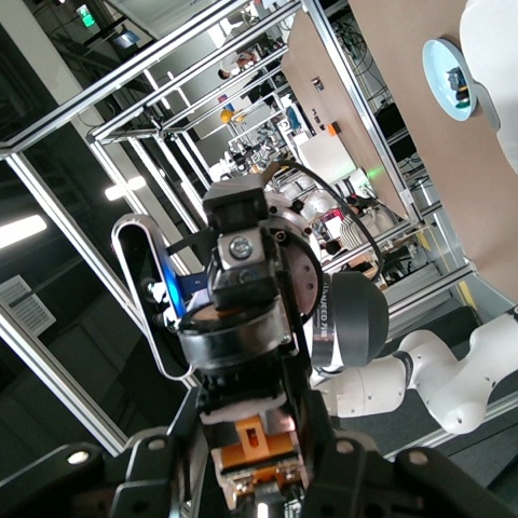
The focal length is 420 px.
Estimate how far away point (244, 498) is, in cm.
14.0
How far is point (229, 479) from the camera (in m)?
0.135
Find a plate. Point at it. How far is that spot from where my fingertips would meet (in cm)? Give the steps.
Where the fingertips would meet: pixel (260, 412), depth ≈ 16.4 cm
Plate: pixel (441, 56), depth ≈ 84.8 cm
Ahead = object depth − fingertip depth = 84.8 − 16.4 = 68.4 cm
Right of the fingertips ≈ 32.7 cm
Down from the fingertips ≈ -47.7 cm
Straight-line distance = √(ahead² + right² + down²) = √(68.4² + 32.7² + (-47.7)²) = 89.6 cm
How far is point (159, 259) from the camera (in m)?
0.240
